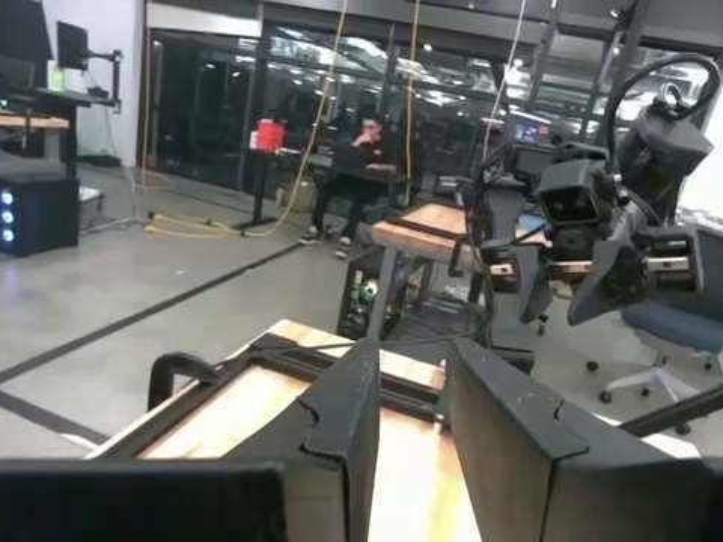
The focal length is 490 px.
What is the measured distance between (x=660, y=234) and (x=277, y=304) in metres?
3.107

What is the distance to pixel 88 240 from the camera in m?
3.922

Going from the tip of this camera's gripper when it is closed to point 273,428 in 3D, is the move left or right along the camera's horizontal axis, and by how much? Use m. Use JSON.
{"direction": "left", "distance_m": 0.025}

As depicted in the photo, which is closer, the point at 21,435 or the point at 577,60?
the point at 21,435

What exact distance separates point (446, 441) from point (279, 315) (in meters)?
2.587

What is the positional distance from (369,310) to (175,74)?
4199mm

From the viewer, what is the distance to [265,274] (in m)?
3.882

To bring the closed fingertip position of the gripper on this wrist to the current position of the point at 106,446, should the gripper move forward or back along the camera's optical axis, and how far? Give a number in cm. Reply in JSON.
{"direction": "forward", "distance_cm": 45.0}

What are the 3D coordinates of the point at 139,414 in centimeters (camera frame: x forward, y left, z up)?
(200.2, 90.7, -58.9)

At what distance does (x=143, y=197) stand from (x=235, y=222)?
1.079m

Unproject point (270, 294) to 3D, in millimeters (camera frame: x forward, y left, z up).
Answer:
(3521, 650, -169)

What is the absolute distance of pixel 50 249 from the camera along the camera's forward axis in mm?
3540

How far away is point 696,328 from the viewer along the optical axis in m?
2.613

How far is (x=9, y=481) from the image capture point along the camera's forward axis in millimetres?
35

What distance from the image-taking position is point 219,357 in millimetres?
2562

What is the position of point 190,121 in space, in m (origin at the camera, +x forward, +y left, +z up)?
(5.536, 1.919, 1.685)

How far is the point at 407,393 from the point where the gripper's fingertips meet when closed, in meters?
0.700

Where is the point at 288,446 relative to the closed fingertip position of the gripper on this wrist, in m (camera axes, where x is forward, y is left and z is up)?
(-0.049, 0.022, -0.002)

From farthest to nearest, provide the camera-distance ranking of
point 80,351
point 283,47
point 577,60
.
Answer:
point 283,47
point 577,60
point 80,351

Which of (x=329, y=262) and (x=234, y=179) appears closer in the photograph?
(x=329, y=262)

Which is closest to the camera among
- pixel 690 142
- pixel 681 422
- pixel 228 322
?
pixel 690 142

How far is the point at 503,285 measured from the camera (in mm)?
480

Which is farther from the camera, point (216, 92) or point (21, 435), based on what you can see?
point (216, 92)

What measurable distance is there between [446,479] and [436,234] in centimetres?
160.0

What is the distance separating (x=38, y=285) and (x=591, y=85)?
4.433 meters

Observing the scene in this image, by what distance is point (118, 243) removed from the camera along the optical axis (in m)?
3.969

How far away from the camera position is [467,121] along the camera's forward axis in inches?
179.57
